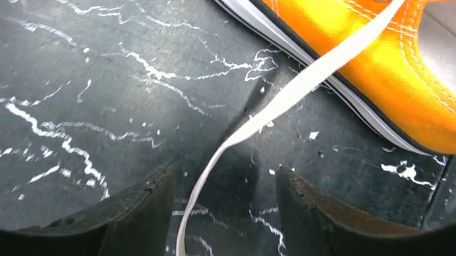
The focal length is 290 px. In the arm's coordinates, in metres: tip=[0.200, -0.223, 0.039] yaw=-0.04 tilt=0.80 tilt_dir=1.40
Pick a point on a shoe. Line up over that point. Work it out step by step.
Shoe: pixel (406, 41)
Going straight down, the gripper lands at: (220, 163)
Gap right in the picture: about 0.077 m
Gap up in the picture: about 0.062 m
Picture right, in the arm's axes = (cos(yaw), sin(yaw)) = (cos(-0.04), sin(-0.04)) = (0.999, -0.040)
Picture up, in the arm's axes = (-sin(yaw), cos(yaw)) = (0.040, 0.999)
Move = gap right * picture right + gap up * picture up = 0.077 * (0.999, -0.040) + 0.062 * (0.040, 0.999) = (0.079, 0.059) m
Goal = tip + move = (0.200, -0.223) + (0.079, 0.059) = (0.279, -0.164) m
Length of the move = sqrt(0.079^2 + 0.059^2) = 0.099 m
Lined up to begin with (within 0.02 m)? 0.099 >= 0.02, so no
